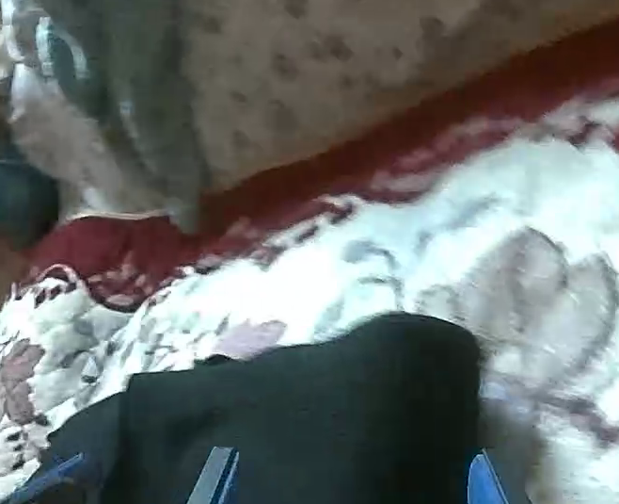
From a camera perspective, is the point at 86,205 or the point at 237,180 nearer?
the point at 237,180

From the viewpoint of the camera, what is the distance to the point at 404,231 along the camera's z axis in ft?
1.029

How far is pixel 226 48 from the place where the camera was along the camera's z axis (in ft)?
1.734

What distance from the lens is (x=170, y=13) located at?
550mm

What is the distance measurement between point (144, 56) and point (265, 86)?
0.499 ft

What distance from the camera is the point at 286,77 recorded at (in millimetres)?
491

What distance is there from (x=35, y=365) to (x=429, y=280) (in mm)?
603

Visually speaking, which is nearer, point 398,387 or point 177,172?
point 398,387

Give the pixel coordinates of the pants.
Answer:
(345, 496)

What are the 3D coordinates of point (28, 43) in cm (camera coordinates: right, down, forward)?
(-42.9, -32.6, 77.7)

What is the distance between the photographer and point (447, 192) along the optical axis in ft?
1.003

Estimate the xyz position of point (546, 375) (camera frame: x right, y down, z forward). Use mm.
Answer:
(76, 39, 172)

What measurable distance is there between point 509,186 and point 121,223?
2.052ft

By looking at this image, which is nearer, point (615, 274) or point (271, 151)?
point (615, 274)

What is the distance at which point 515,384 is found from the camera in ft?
0.586

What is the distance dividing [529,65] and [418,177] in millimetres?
103

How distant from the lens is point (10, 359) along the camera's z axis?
0.712 meters

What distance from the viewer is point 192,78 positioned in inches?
22.82
